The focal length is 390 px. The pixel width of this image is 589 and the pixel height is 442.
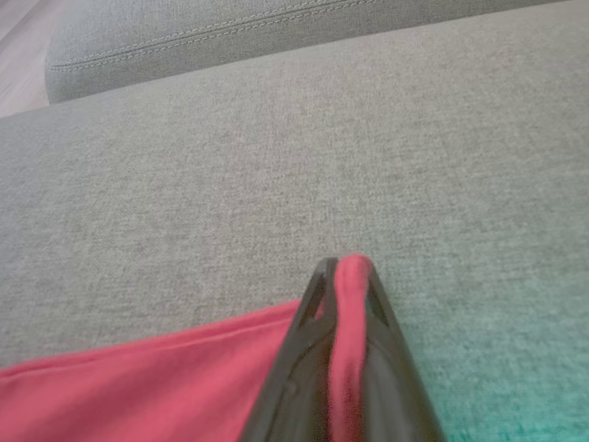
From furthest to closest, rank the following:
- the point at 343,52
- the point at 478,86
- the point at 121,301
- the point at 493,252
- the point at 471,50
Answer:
1. the point at 343,52
2. the point at 471,50
3. the point at 478,86
4. the point at 121,301
5. the point at 493,252

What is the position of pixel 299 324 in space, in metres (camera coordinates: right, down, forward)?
(0.001, 0.022, 0.081)

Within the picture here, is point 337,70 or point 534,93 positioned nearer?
point 534,93

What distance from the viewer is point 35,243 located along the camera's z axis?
0.144 m

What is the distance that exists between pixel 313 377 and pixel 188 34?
0.354 m

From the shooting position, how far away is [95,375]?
0.100 meters

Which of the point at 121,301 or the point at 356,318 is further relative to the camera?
the point at 121,301

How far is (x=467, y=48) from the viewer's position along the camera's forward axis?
6.69 inches

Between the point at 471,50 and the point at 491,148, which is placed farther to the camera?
the point at 471,50

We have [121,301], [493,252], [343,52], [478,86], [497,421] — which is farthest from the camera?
[343,52]

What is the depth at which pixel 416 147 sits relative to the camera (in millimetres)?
129

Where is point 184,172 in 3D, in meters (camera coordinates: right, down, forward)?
(-0.040, -0.018, 0.151)

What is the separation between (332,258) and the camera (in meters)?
0.098

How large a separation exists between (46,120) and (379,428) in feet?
0.758

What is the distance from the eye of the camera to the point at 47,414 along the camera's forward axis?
96 millimetres

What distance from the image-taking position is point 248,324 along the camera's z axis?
0.325 feet

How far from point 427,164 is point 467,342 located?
60 millimetres

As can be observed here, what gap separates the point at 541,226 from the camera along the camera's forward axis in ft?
0.320

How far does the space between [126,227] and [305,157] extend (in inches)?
2.55

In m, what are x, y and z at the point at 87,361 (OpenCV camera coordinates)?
(-0.053, 0.036, 0.105)

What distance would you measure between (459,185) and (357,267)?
4.7cm

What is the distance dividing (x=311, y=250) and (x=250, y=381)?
0.127 ft

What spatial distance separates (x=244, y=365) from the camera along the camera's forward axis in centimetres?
9.2
